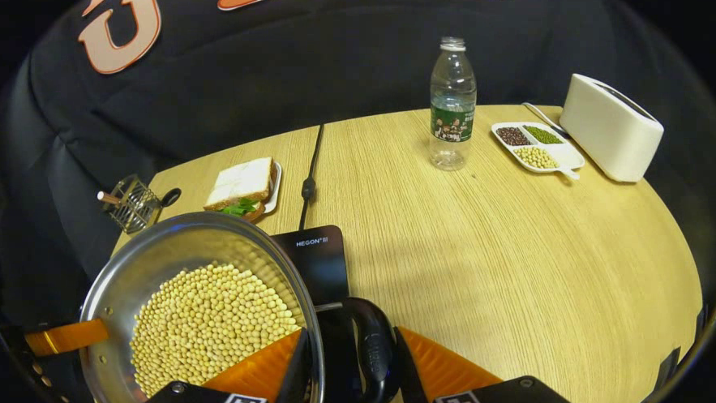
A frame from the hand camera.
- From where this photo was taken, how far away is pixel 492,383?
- 6.6 centimeters.
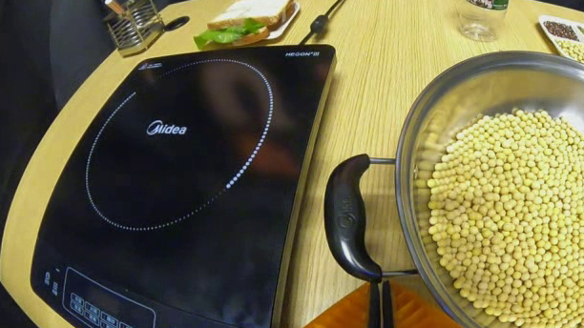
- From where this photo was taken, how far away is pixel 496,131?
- 22.0 centimeters.
